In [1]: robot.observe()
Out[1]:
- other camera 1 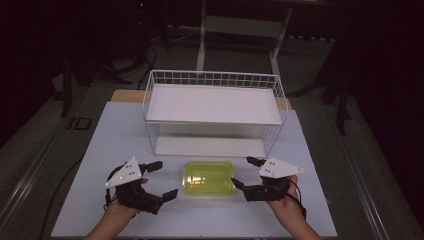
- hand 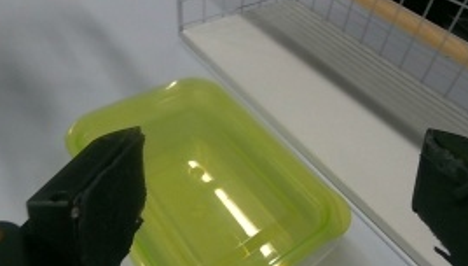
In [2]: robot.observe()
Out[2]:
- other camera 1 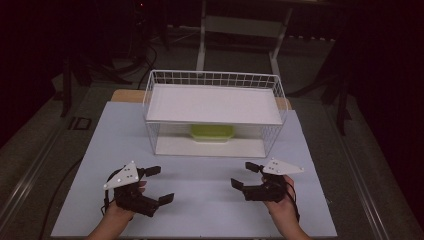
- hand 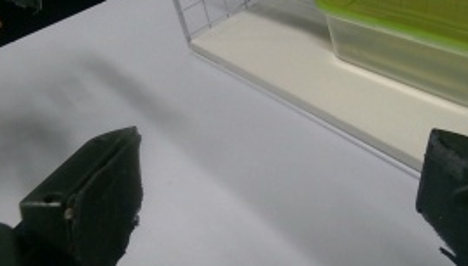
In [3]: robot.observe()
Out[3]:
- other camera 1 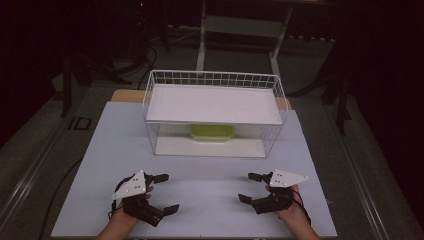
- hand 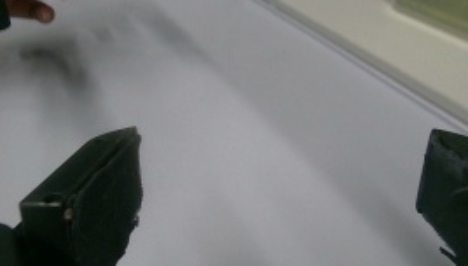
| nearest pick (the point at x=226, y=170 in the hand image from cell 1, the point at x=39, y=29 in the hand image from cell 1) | point at x=226, y=170 in the hand image from cell 1 |
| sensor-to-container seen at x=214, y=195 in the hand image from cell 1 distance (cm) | 26.6 |
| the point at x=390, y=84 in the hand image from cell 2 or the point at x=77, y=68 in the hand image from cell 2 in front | point at x=390, y=84 in the hand image from cell 2 |
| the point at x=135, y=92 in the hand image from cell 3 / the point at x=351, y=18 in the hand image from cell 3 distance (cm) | 17.6 |
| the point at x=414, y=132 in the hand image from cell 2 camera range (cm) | 23.6 |
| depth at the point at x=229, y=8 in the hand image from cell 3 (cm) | 37.0 |
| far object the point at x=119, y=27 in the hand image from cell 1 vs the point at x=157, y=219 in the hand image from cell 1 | point at x=119, y=27 in the hand image from cell 1 |
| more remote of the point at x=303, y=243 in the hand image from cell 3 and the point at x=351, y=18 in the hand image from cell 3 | point at x=351, y=18 in the hand image from cell 3 |
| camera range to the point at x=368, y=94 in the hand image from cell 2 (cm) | 27.1 |
